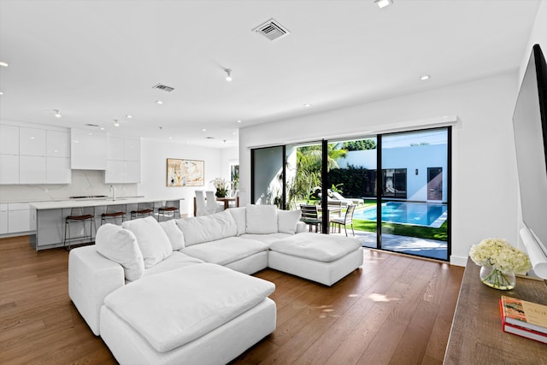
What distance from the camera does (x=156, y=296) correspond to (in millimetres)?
1798

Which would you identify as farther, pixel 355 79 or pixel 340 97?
pixel 340 97

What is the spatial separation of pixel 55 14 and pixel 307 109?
391cm

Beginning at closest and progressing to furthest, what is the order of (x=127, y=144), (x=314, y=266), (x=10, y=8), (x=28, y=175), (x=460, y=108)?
1. (x=10, y=8)
2. (x=314, y=266)
3. (x=460, y=108)
4. (x=28, y=175)
5. (x=127, y=144)

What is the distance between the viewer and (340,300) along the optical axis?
9.10 feet

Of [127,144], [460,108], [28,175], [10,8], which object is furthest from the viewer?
[127,144]

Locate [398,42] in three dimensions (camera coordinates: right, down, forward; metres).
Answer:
(1.29, -1.44, 2.68)

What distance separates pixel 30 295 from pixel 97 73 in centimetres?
275

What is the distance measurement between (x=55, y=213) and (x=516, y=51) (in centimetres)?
749

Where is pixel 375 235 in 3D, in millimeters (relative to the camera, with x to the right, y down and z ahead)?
(1944, 1009, 4957)

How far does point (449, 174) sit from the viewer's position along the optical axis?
3.98 meters

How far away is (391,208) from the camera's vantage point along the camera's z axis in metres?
4.64

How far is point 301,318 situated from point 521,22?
3.38 metres

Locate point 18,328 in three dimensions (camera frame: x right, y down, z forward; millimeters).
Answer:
(-2214, 1268, 2260)

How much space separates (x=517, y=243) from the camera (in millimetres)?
3379

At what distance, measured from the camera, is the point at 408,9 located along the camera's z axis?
7.11 ft

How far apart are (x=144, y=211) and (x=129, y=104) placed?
255 cm

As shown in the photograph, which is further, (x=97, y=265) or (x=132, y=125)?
(x=132, y=125)

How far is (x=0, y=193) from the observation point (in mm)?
6027

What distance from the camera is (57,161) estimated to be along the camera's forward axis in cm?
654

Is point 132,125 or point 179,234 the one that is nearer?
point 179,234

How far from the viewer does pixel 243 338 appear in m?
1.85

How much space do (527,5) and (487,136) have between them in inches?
74.0
